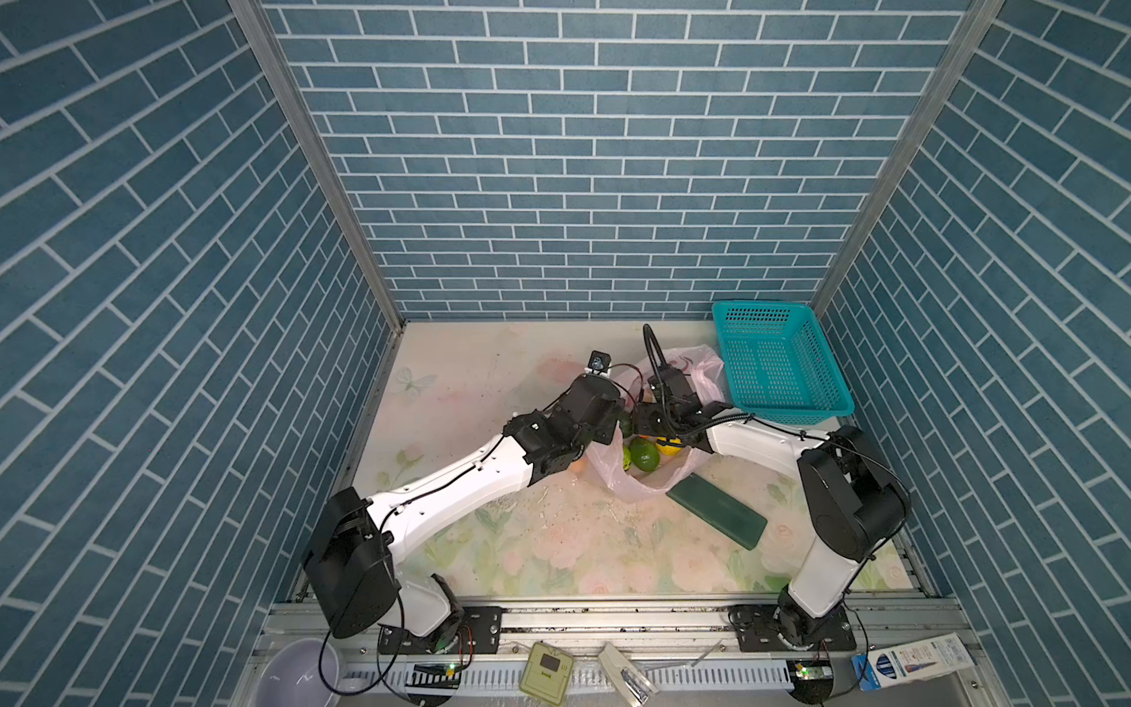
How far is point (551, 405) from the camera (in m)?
0.62
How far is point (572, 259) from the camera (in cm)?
111.6
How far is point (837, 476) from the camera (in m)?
0.49
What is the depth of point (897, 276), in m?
0.94
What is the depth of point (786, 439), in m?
0.56
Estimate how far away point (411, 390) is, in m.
1.09
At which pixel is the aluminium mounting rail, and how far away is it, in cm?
(716, 616), 78.5 cm
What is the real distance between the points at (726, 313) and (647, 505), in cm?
55.9
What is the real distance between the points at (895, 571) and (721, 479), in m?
0.35
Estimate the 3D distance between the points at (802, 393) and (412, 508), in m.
0.97
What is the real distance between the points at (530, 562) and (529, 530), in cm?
6.0
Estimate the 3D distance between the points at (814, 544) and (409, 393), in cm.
91.8
